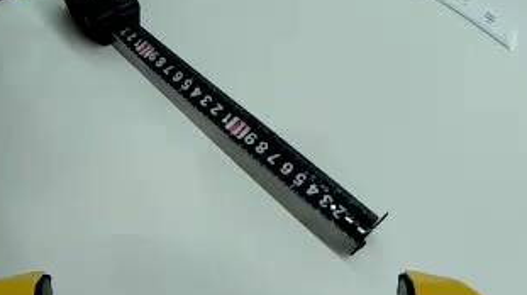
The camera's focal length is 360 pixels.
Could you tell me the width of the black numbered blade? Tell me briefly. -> Just about 0.027 metres.
